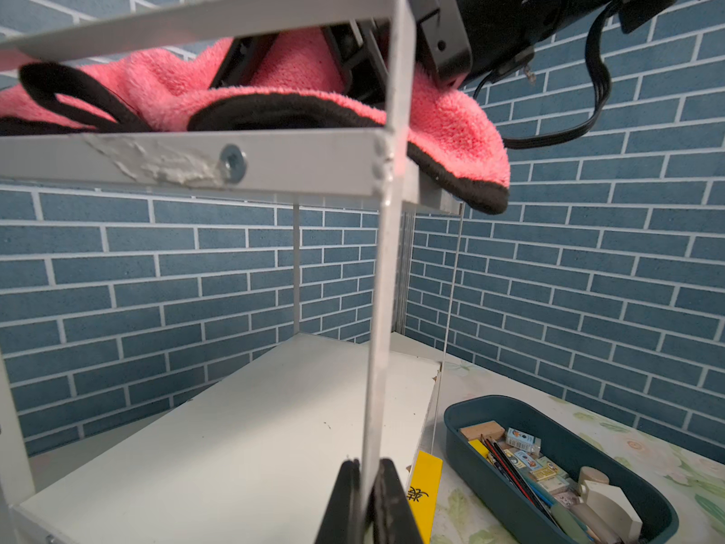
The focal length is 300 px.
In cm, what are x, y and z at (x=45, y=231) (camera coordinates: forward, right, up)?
(41.1, -41.8, 4.9)

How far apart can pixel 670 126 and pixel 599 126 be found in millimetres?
103

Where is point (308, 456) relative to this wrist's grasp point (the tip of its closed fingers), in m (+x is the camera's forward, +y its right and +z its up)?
(0.105, -0.037, -0.059)

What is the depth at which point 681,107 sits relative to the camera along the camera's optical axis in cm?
52.5

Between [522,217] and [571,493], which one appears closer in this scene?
[571,493]

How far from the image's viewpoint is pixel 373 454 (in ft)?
0.245

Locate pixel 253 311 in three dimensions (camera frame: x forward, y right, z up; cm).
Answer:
(64.2, -23.0, -8.1)

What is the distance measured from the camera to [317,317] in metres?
0.778

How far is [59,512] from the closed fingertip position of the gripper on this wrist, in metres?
0.184

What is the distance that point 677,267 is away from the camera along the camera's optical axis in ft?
1.752

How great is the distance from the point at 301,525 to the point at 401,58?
0.191m

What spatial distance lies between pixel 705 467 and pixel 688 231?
36.5cm

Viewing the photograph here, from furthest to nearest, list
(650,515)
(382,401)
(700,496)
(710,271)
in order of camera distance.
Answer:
1. (710,271)
2. (700,496)
3. (650,515)
4. (382,401)

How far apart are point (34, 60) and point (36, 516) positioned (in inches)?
7.77

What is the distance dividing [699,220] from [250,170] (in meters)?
0.744

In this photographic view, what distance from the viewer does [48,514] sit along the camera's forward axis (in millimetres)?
152

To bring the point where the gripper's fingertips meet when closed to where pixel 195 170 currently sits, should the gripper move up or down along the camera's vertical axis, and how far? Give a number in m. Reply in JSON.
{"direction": "up", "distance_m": 0.082}

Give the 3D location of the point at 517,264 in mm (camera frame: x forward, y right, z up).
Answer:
(724, 371, 12)

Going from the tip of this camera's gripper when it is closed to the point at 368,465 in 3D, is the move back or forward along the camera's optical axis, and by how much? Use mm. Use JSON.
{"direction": "back", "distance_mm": 18}

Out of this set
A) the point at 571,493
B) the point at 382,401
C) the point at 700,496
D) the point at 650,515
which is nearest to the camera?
the point at 382,401

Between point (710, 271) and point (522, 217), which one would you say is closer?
point (710, 271)

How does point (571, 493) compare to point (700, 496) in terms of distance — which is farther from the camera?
point (700, 496)

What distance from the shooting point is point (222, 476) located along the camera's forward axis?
180mm

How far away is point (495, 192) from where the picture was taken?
133mm

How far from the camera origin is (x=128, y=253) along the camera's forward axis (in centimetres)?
47.8

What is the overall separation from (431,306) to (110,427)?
2.457ft

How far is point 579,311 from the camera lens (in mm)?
640
